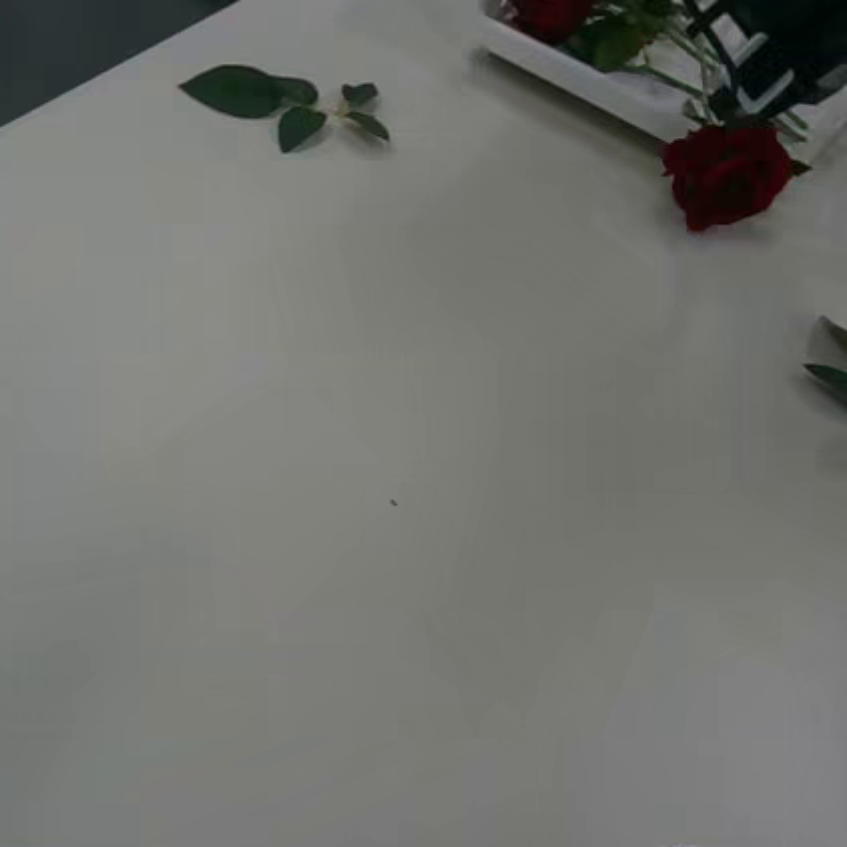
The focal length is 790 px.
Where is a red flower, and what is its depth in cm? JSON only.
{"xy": [729, 171], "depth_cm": 61.5}
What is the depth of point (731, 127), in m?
0.607
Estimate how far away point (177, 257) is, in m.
0.491
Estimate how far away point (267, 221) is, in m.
0.529
